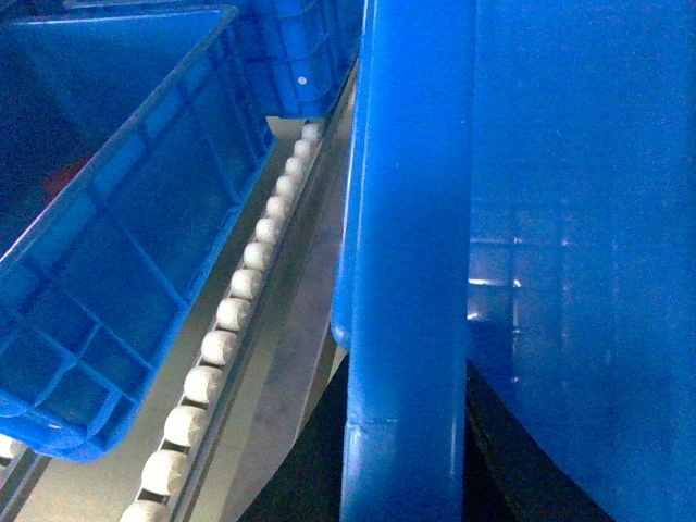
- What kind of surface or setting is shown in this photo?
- It shows plastic bins on a rack with metal rails fitted with small rollers.
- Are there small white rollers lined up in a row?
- Yes, along a rail.
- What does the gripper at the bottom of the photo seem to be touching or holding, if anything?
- It seems to be at a smooth blue surface, but a firm grip isn't clear.
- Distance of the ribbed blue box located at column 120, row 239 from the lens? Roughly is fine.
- about 32 centimetres
